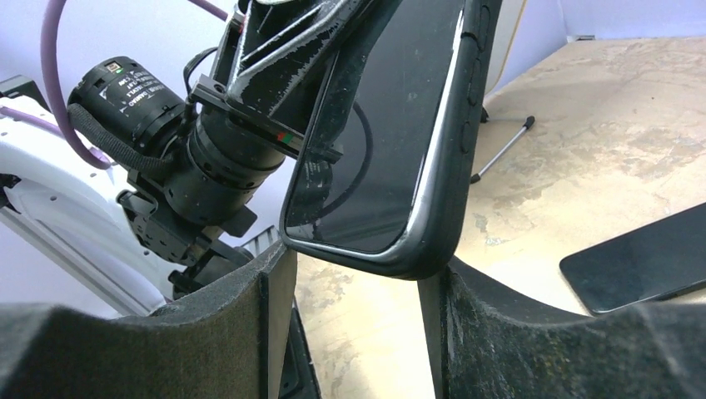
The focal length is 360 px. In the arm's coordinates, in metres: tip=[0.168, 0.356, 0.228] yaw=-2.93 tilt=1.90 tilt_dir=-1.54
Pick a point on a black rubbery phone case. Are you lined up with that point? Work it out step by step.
Black rubbery phone case: at (459, 150)
Going straight down, the gripper lands at: (355, 242)
Gap right in the image ≈ 0.049 m
Gap up in the image ≈ -0.044 m (measured parallel to the ground, though from here the point appears above the landing spot)
Image right, in the arm's axes = (cos(yaw), sin(yaw)) = (cos(-2.93), sin(-2.93)) = (-0.978, -0.210)
Image up, in the arm's axes = (-sin(yaw), cos(yaw)) = (0.210, -0.978)
Move = gap right × image right + gap up × image up = 0.049 × (-0.978, -0.210) + (-0.044) × (0.210, -0.978) = (-0.057, 0.033) m
Goal = tip + move = (0.168, 0.356) + (-0.057, 0.033) = (0.111, 0.389) m
Distance to move = √((-0.057)² + 0.033²) = 0.066 m
Lined up (within 0.02 m)? 0.066 ≥ 0.02, so no
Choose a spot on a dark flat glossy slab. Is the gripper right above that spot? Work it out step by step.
Dark flat glossy slab: at (641, 265)
Going straight down, the gripper lands at: (355, 242)
Gap right in the image ≈ 0.159 m
Gap up in the image ≈ 0.113 m (measured parallel to the ground, though from here the point appears below the landing spot)
Image right, in the arm's axes = (cos(yaw), sin(yaw)) = (cos(-2.93), sin(-2.93)) = (-0.978, -0.210)
Image up, in the arm's axes = (-sin(yaw), cos(yaw)) = (0.210, -0.978)
Move = gap right × image right + gap up × image up = 0.159 × (-0.978, -0.210) + 0.113 × (0.210, -0.978) = (-0.132, -0.144) m
Goal = tip + move = (0.168, 0.356) + (-0.132, -0.144) = (0.036, 0.212) m
Distance to move = √((-0.132)² + (-0.144)²) = 0.195 m
Lined up (within 0.02 m)? 0.195 ≥ 0.02, so no
